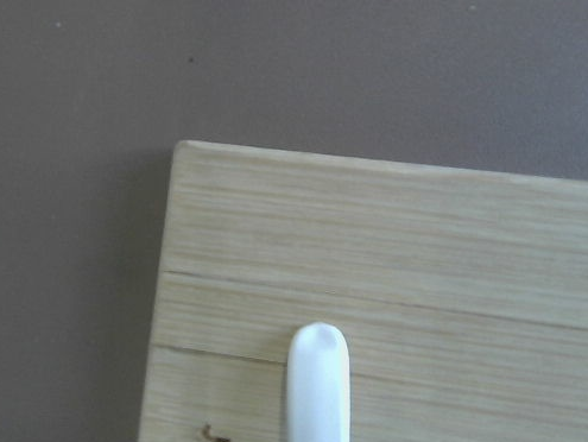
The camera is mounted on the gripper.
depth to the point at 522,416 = 0.16 m
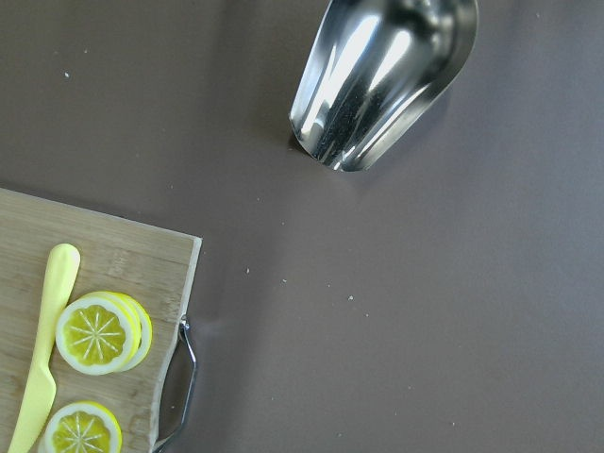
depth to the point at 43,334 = 0.32 m
